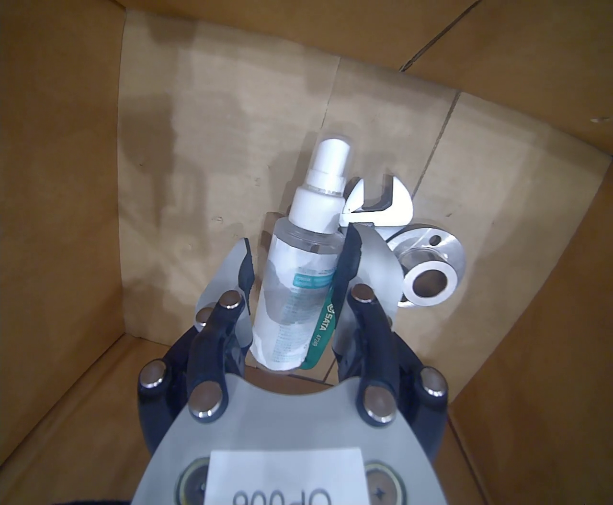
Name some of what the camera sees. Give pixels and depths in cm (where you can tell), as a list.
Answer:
- wrench (398, 211): 12.6 cm
- metal flange (430, 277): 13.3 cm
- clear spray bottle (301, 267)

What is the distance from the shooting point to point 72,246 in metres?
0.12

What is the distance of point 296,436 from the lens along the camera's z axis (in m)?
0.05

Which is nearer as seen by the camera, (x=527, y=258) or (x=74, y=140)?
(x=74, y=140)

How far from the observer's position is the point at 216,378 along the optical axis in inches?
2.40

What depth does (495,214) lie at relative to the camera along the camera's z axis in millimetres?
129

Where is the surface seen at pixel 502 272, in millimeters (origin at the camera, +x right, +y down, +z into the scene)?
(132, 19, 142)

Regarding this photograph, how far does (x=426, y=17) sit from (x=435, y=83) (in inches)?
2.03

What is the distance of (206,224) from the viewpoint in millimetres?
142

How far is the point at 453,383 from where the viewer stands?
0.18 metres

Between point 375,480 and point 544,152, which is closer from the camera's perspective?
point 375,480

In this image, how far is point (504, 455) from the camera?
135mm

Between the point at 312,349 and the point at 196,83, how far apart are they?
178mm

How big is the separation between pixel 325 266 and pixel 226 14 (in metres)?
0.12

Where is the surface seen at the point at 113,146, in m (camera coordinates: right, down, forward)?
(-0.106, -0.055, 0.125)

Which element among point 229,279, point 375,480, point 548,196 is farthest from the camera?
point 548,196

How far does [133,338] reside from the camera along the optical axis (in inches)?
7.03

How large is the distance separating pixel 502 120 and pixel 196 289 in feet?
0.68
